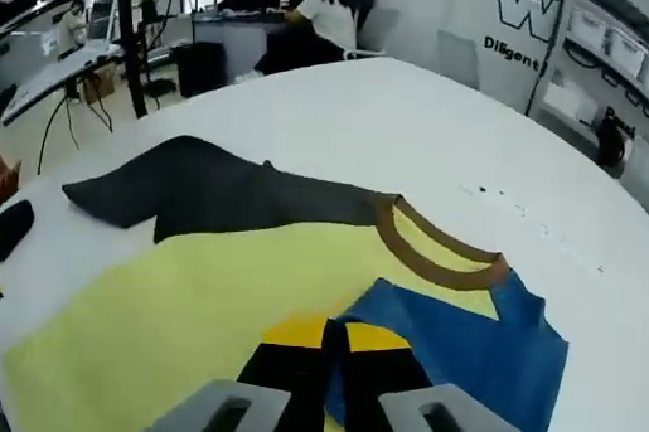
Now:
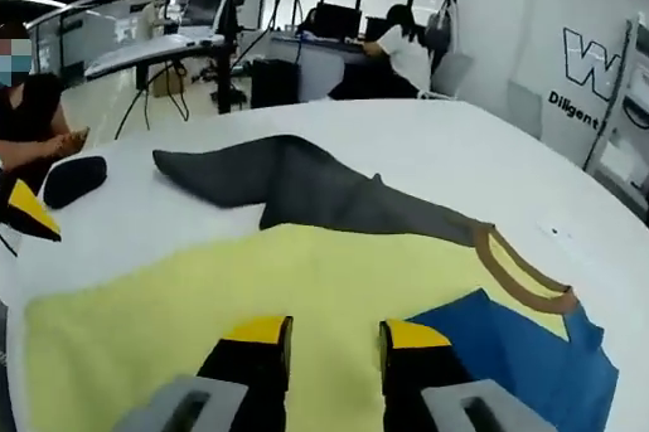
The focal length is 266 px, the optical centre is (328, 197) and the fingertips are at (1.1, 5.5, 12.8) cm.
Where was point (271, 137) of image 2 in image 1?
[165, 142]
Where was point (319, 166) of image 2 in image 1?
[210, 165]
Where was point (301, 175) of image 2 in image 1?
[192, 178]
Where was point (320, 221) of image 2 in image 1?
[210, 224]
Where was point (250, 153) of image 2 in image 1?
[146, 164]
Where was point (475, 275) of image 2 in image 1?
[377, 259]
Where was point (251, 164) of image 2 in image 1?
[147, 176]
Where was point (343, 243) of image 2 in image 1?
[229, 246]
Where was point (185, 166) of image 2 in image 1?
[91, 194]
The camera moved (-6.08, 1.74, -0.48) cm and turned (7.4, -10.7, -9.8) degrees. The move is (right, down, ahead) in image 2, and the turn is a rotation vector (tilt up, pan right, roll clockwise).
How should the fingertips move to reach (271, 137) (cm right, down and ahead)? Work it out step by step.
Match in image 1: (165, 142)
Lens distortion: too large to triangulate
Depth by eye ≈ 32.7 cm
Right of the camera ≈ -7.2 cm
Down from the camera ≈ -7.6 cm
Offset = (right, down, depth) - fingertips = (-7.2, -7.6, 32.7) - (1.1, 5.5, 12.8) = (-8.3, -13.1, 19.9) cm
Would the fingertips close on that exact spot? no
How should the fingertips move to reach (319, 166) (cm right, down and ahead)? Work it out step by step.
Match in image 1: (210, 165)
Lens distortion: too large to triangulate
Depth by eye ≈ 28.4 cm
Right of the camera = (x - centre x) · depth / focal length = (319 - 328) · 28.4 / 266 = -1.0 cm
Down from the camera = (y - centre y) · depth / focal length = (166 - 197) · 28.4 / 266 = -3.3 cm
Offset = (right, down, depth) - fingertips = (-1.0, -3.3, 28.4) - (1.1, 5.5, 12.8) = (-2.1, -8.8, 15.6) cm
Would the fingertips close on that exact spot? no
